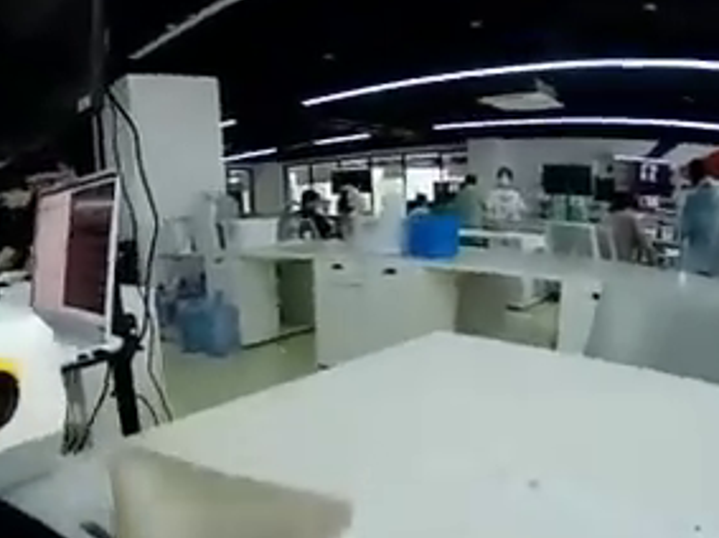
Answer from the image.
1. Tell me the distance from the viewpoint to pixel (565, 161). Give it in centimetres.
The depth is 545.6 centimetres.
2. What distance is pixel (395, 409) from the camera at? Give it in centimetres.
Maybe 77.6 centimetres.
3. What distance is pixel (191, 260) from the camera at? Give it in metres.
It's about 4.172 metres away.
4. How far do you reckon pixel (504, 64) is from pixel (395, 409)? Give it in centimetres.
Straight line: 463.7 centimetres.
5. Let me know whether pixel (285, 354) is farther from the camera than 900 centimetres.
no
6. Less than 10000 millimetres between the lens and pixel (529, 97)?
yes
